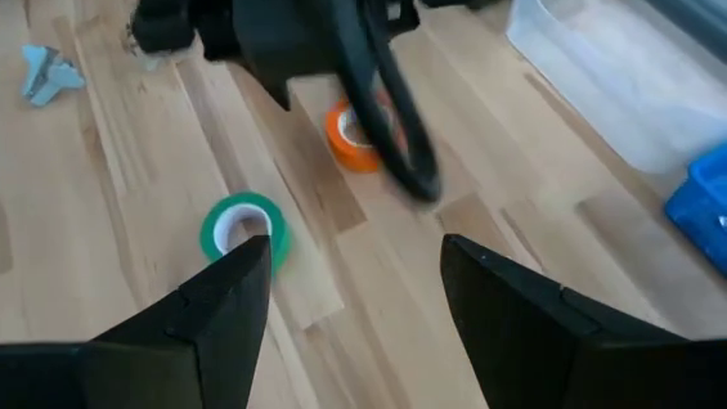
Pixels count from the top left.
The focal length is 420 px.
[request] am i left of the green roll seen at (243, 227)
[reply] no
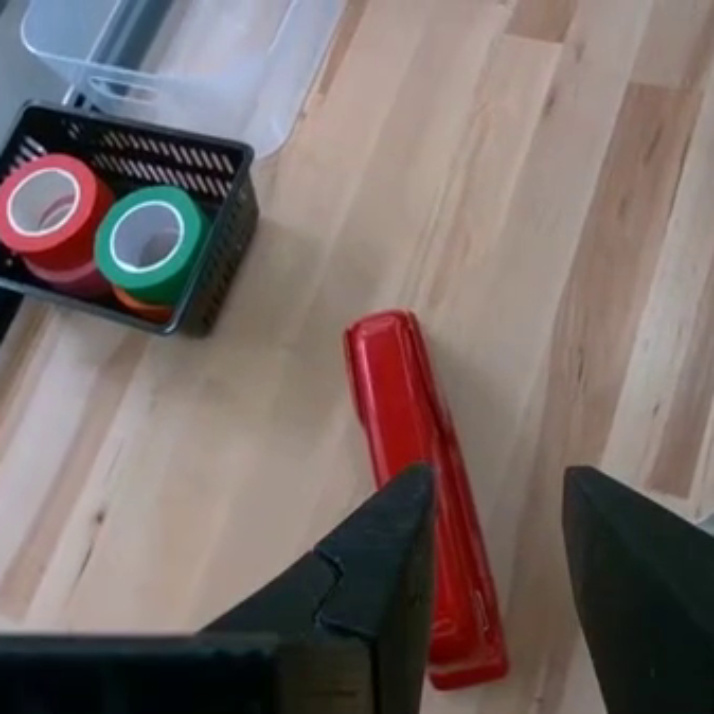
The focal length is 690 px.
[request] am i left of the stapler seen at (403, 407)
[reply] no
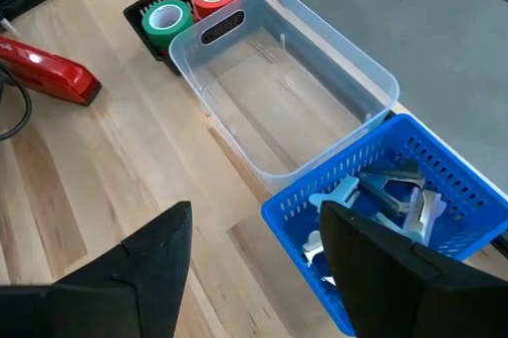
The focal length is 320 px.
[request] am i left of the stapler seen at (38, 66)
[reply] no
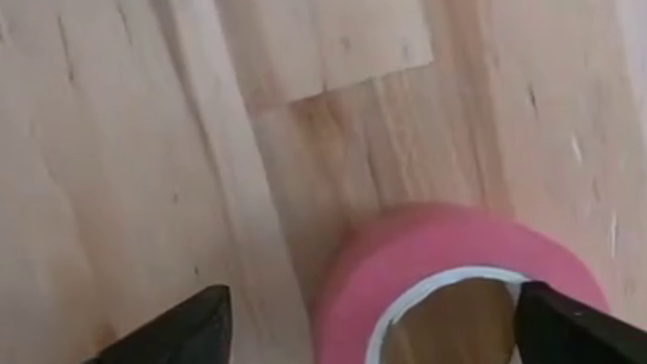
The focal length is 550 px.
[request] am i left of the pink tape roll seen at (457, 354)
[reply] yes
